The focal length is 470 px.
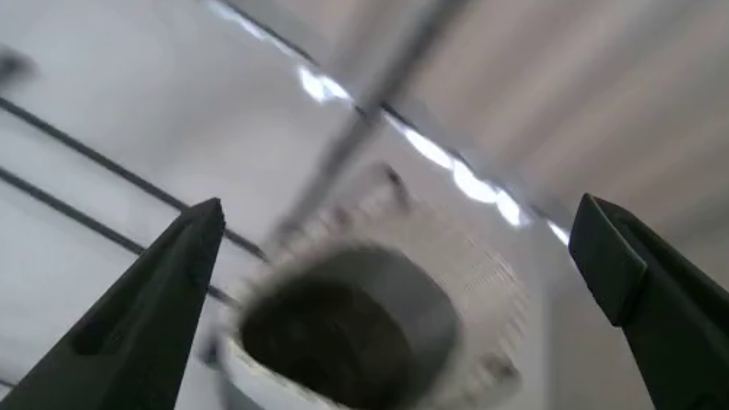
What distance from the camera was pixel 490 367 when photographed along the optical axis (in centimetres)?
70.5

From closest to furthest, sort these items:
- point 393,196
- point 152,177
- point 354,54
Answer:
point 393,196
point 152,177
point 354,54

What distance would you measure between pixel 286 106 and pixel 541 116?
2.361 feet

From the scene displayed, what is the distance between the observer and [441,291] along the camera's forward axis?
0.936 m

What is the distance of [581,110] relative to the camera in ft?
4.242

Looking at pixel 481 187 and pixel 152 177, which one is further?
pixel 481 187

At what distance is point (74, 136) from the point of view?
1.041 meters

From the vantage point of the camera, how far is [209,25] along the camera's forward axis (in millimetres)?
1354

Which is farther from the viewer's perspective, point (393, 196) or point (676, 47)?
point (676, 47)

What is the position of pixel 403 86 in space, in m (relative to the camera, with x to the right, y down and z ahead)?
(0.117, -0.351, 1.410)

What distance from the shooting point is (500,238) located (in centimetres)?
150.8

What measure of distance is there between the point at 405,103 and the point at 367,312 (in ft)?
2.335

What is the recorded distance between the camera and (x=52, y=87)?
3.522ft

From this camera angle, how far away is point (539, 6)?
113.9 cm

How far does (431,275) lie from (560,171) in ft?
2.450

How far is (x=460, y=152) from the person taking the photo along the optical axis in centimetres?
152.6

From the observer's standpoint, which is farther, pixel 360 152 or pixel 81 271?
pixel 360 152

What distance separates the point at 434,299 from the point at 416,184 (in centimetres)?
55.0

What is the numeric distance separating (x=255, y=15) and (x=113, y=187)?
693mm

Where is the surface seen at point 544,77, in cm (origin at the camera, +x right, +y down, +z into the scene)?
(47.8, -33.9, 126.1)

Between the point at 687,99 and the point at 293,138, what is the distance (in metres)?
1.013

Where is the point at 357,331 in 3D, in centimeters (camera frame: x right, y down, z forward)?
(-1.5, 27.5, 102.0)

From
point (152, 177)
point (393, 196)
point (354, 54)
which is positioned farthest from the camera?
point (354, 54)
